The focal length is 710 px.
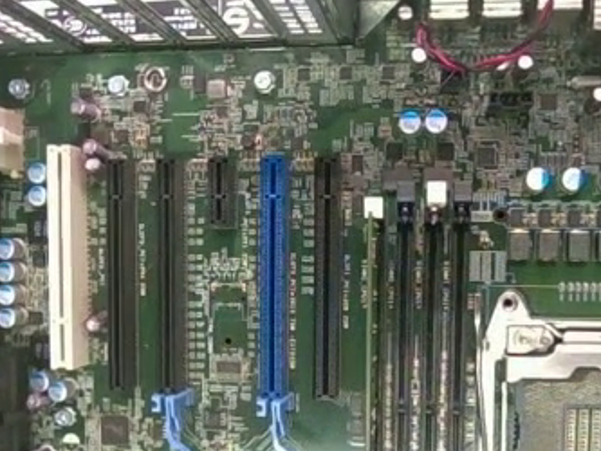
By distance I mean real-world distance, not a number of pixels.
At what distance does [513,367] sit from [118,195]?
0.16 meters

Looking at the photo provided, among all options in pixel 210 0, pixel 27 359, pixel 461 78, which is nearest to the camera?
pixel 210 0

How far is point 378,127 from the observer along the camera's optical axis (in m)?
0.27

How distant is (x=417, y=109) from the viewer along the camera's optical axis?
268 millimetres

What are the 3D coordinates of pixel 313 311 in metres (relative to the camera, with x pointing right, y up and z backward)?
(0.005, -0.033, -0.271)

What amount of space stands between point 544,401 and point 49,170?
8.05 inches

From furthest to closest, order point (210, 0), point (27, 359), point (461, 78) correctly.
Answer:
point (27, 359) > point (461, 78) > point (210, 0)

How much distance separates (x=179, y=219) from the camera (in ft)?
0.93

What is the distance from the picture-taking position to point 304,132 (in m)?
0.28

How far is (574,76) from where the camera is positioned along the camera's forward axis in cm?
25.8

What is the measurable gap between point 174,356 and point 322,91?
0.381 feet

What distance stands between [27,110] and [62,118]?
0.01m

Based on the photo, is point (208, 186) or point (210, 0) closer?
point (210, 0)

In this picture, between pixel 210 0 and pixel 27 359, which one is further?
pixel 27 359

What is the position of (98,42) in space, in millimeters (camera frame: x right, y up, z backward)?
(-76, 69, -281)

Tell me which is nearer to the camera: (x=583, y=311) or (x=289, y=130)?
(x=583, y=311)

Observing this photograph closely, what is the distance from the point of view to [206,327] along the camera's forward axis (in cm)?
28.0

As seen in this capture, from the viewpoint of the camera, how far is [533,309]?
257 mm

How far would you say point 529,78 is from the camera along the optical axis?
26.0 centimetres

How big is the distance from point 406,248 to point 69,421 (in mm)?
153

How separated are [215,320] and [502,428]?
0.384 feet

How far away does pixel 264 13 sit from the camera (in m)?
0.24

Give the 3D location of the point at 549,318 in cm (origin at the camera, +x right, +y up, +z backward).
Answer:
(9.1, -3.4, -25.4)
